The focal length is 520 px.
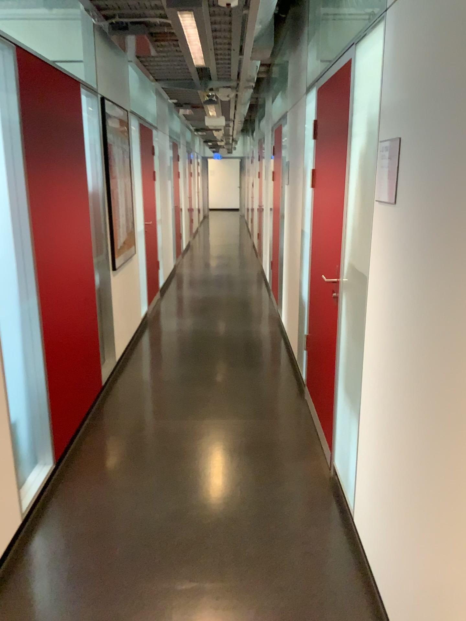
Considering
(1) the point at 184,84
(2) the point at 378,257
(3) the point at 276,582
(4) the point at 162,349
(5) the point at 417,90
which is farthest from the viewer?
(4) the point at 162,349

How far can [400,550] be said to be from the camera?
1.66 m

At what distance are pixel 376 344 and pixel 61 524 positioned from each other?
1670 mm

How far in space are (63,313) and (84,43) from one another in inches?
83.5

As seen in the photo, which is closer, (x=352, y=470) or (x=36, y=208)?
(x=352, y=470)

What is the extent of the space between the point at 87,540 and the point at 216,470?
80 centimetres

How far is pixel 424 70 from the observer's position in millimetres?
1443

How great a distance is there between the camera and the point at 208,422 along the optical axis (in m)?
3.43

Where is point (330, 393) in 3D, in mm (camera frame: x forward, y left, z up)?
(3148, -594, -542)

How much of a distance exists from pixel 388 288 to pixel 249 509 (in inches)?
53.6

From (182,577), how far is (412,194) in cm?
171

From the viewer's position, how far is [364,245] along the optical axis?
7.29 ft

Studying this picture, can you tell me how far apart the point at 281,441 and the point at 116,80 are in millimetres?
3272

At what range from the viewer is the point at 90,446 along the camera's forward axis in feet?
10.3

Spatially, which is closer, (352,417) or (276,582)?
(276,582)

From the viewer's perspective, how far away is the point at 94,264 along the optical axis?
3.63 meters

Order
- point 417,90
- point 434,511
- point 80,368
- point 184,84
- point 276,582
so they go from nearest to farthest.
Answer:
1. point 434,511
2. point 417,90
3. point 276,582
4. point 80,368
5. point 184,84

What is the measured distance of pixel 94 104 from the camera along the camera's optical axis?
3598mm

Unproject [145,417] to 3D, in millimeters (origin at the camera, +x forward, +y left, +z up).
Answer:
(3508, 584, -768)

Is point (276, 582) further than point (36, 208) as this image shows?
No

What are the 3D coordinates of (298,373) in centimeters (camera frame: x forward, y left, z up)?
(390, -50, -53)

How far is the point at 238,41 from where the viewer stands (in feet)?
9.61

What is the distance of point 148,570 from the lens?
214 cm
